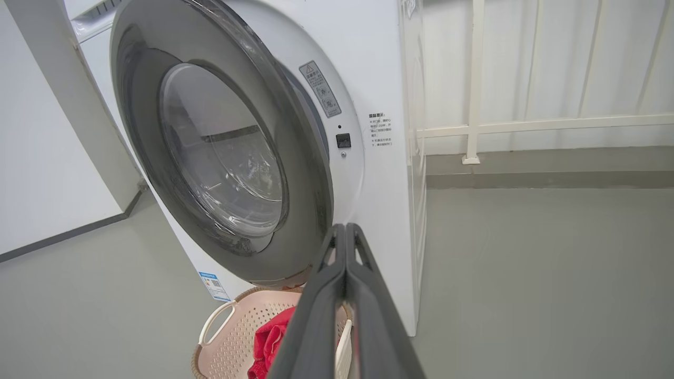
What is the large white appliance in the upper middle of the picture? A front-loading washing machine
From where this photo was taken, how far away is pixel (89, 101)? Give it in millimeters. Answer in JSON. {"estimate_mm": 1470}
Which is farther out, the clothes at pixel (268, 337) or pixel (524, 56)? Answer in JSON. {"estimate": "pixel (524, 56)"}
Please report the distance between the lens and pixel (594, 67). Give it in millimeters. Answer in JSON. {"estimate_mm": 918}
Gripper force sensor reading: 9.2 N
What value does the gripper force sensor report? The gripper force sensor reports 9.2 N.
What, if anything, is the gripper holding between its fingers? Nothing visible
What is the distance between the camera and pixel (456, 328)? Give it in millimeters. Answer in JSON. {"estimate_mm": 597}
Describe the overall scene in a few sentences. A white front-loading washing machine stands on a grey floor with its dark-rimmed round door swung open. Below it is a light pink basket with red fabric inside, and the gripper's dark fingers reach in from the bottom. White railings stand along a pale wall on the right.
